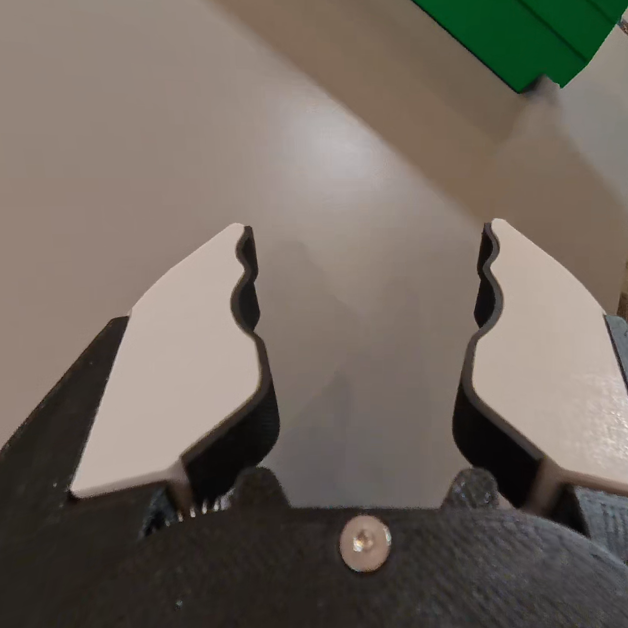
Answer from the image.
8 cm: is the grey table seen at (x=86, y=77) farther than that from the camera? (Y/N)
Y

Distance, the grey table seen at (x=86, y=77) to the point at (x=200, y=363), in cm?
around 16.4 cm

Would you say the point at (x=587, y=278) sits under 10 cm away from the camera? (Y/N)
N

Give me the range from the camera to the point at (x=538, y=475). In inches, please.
around 2.5 in

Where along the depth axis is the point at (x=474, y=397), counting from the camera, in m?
around 0.071 m

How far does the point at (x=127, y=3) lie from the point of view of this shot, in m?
around 0.198 m

